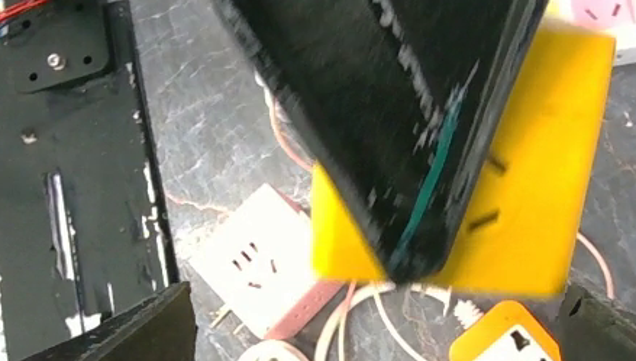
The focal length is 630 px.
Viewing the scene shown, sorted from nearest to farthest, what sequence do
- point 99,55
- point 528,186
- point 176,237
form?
point 528,186 < point 176,237 < point 99,55

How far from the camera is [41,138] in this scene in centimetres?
44.0

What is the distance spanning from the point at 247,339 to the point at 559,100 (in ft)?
0.959

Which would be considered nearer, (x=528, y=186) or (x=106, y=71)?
(x=528, y=186)

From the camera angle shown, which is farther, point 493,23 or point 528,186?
point 528,186

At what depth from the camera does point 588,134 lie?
0.126 m

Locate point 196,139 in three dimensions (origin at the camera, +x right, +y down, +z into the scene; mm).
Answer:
(-77, -25, 417)

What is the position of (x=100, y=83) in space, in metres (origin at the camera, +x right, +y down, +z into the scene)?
(-0.144, -0.064, 0.442)

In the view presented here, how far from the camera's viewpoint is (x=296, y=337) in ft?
1.215

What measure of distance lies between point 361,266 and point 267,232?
0.190 m

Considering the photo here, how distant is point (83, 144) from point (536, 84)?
36.7 centimetres

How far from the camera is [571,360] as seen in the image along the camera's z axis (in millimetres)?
130

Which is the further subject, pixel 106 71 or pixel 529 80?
pixel 106 71

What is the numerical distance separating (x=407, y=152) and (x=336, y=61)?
0.86 inches

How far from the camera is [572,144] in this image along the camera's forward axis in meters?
0.126

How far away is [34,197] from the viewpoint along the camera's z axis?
43.1 centimetres

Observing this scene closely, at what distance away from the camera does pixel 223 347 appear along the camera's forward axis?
38.1cm

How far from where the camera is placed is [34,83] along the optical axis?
446mm

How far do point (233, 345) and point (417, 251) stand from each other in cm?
27.5

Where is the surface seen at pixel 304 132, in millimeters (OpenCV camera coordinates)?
(-2, -9, 118)

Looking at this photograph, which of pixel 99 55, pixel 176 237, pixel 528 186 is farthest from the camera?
pixel 99 55

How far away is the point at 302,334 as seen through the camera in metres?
0.371

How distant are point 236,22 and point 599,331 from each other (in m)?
0.087
